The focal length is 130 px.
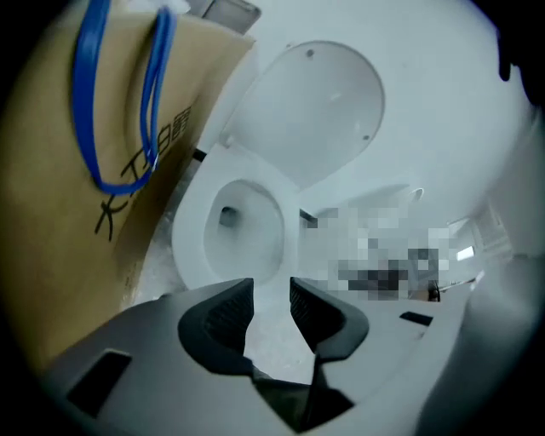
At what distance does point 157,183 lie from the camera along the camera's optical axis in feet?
0.994

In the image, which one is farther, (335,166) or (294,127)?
(335,166)

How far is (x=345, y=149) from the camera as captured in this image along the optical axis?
1.146ft

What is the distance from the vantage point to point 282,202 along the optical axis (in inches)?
17.08

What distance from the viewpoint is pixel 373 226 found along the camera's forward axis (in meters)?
0.768

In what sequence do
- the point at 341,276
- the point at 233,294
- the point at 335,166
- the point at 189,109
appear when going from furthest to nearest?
the point at 341,276
the point at 335,166
the point at 189,109
the point at 233,294

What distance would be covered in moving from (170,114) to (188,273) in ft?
1.045

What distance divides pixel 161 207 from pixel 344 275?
1160mm

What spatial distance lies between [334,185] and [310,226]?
0.502 metres

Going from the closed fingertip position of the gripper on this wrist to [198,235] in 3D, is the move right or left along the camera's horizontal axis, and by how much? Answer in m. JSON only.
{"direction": "left", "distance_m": 0.152}

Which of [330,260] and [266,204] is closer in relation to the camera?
[266,204]

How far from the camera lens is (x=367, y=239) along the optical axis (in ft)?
2.520

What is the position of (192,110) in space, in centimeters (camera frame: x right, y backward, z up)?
(-21.9, -26.6, 29.9)

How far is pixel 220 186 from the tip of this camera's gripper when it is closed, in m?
0.259

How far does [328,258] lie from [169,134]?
1114 mm

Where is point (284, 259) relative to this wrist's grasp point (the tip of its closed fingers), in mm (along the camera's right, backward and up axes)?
(37, -297, -86)

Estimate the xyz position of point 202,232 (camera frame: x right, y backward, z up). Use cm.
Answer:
(-14.0, -24.3, -3.3)

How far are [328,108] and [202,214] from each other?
398 millimetres

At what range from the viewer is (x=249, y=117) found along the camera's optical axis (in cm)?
28.4

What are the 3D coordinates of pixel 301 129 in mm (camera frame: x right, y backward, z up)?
(85, -313, 242)

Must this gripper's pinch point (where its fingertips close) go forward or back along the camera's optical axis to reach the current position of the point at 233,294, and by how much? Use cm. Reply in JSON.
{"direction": "back", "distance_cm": 3.7}

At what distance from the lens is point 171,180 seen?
1.459ft

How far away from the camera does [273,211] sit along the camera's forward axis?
1.571ft

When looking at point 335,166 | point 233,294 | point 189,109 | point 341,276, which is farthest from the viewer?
point 341,276

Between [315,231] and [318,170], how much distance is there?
799 mm

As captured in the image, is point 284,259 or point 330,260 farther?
point 330,260

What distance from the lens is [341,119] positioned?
10.81 inches
